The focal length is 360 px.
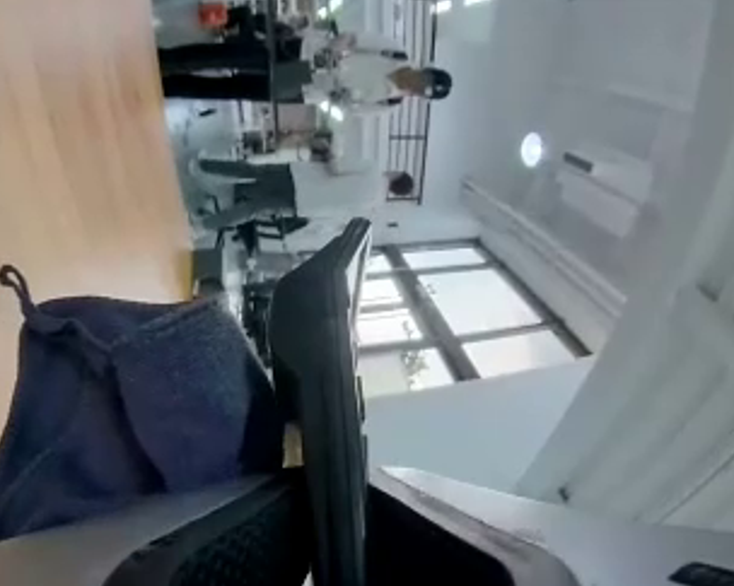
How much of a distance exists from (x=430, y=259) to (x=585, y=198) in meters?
2.64

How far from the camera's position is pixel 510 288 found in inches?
225.66

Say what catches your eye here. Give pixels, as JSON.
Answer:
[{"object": "cloth", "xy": [124, 411]}]

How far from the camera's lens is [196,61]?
4.210 ft

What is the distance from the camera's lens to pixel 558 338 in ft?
15.98

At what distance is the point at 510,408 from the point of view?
135.45 inches

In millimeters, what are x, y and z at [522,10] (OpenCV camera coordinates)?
(2740, -4720, 5067)

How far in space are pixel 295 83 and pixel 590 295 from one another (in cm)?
477.8

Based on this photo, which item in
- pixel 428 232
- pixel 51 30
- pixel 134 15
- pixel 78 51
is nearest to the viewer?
pixel 51 30

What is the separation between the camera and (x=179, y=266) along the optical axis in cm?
77.0

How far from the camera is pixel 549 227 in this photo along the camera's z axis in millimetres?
5977

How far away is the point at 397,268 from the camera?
5866mm

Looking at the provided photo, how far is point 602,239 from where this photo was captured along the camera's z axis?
196.03 inches

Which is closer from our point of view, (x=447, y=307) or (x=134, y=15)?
(x=134, y=15)

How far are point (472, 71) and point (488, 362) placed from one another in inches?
200.69

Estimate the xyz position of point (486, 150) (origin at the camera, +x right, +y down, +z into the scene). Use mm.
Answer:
(2393, -2793, 6850)

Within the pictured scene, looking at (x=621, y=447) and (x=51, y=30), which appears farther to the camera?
(x=621, y=447)

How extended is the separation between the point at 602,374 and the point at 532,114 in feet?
18.95
